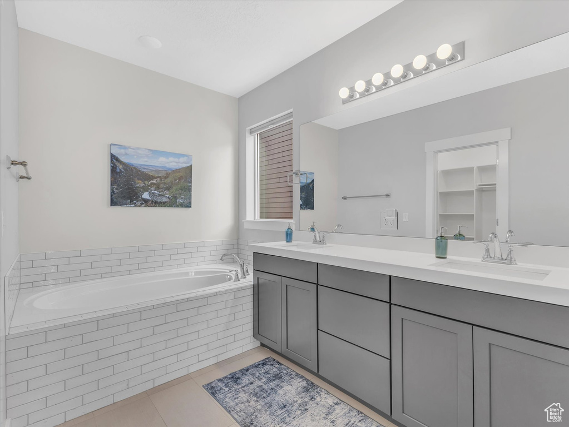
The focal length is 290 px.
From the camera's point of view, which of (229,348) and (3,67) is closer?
(3,67)

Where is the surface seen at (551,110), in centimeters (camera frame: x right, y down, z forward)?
(138, -53, 151)

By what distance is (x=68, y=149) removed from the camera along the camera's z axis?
2.55 metres

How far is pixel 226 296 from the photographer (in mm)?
2420

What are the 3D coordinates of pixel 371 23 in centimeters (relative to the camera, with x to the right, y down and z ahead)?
(68, -148, 227)

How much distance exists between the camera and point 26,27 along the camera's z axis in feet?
7.66

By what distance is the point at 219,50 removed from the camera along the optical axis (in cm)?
267

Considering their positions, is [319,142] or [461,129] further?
[319,142]

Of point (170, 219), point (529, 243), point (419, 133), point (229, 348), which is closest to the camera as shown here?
point (529, 243)

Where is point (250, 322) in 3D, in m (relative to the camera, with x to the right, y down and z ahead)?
(-0.30, 0.98, 2.62)

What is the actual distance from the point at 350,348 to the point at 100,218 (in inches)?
96.3

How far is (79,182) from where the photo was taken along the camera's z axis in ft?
8.55

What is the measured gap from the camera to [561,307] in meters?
1.07

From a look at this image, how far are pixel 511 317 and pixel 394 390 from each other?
0.74 meters

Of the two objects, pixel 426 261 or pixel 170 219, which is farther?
pixel 170 219

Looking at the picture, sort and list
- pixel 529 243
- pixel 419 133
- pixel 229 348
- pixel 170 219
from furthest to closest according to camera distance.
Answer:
pixel 170 219 → pixel 229 348 → pixel 419 133 → pixel 529 243

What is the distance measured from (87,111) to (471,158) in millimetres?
3112

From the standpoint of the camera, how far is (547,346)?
1098 millimetres

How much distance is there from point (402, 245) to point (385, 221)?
8.7 inches

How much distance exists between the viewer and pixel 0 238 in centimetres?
142

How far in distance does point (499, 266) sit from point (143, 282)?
112 inches

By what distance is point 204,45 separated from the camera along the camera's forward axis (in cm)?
259

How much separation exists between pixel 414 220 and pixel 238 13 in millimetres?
2003
